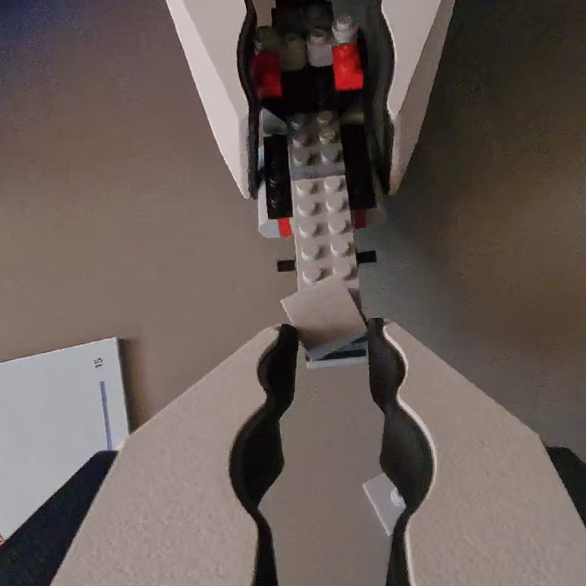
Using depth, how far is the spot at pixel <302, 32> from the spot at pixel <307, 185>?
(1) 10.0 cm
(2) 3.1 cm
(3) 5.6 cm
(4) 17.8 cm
(3)
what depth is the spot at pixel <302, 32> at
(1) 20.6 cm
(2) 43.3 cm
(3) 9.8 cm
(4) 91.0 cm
(1)
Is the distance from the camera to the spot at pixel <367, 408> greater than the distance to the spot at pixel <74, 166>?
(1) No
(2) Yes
(1)
